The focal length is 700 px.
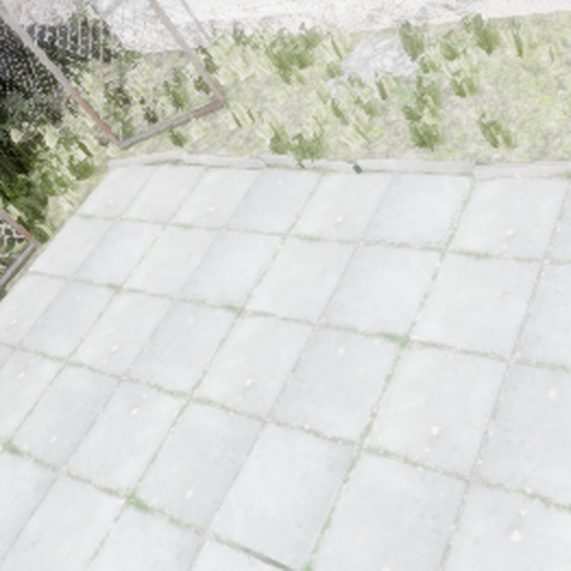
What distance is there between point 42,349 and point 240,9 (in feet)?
19.0

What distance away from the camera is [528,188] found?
649 cm

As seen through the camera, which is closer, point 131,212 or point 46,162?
point 131,212

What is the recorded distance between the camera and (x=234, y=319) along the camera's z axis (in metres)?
7.47

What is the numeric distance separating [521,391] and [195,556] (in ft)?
9.53

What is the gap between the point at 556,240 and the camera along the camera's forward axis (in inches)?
235

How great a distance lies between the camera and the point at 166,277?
8475 mm

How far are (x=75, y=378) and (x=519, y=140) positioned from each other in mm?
5418

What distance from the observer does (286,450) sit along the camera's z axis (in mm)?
6154

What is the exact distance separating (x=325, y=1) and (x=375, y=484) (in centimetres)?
702

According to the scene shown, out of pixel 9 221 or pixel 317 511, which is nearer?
pixel 317 511

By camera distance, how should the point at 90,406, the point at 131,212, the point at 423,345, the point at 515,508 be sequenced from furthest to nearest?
1. the point at 131,212
2. the point at 90,406
3. the point at 423,345
4. the point at 515,508

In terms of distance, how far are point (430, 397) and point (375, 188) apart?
8.98ft

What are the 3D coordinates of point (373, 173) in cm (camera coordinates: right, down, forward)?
(104, -130, 778)

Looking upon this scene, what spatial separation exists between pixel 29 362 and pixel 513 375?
5.73m

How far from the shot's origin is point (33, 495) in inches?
291

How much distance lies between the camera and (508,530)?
4.82 meters

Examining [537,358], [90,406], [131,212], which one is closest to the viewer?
[537,358]

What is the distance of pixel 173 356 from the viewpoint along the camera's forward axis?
24.9 feet

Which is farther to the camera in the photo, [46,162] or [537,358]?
[46,162]

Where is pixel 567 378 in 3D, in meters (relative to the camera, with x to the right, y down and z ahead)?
(2.18, 0.70, 5.20)

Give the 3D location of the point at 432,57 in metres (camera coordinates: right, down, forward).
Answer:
(1.88, -2.89, 8.35)

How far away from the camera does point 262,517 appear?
232 inches
